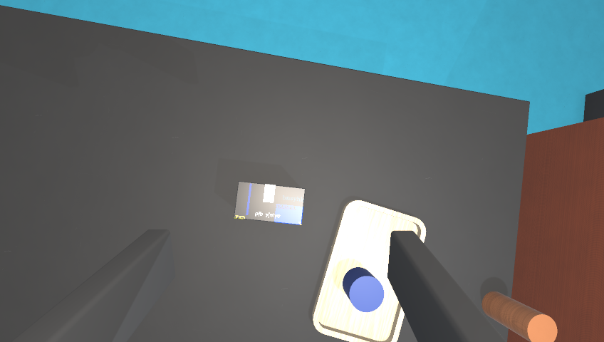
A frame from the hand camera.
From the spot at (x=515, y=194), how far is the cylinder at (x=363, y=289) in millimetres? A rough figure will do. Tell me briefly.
About 267 millimetres, straight-line.
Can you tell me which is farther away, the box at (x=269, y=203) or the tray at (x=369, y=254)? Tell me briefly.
The tray is more distant.
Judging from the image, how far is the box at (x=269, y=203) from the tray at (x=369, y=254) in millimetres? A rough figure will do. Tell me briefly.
Roughly 164 millimetres in a straight line.
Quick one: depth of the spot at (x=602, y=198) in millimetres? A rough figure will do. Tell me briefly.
446 millimetres, roughly.
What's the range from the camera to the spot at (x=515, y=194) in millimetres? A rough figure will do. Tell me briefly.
The camera is 411 millimetres from the spot at (x=515, y=194).
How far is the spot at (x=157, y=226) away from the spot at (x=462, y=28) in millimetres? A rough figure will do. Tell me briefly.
1483 millimetres
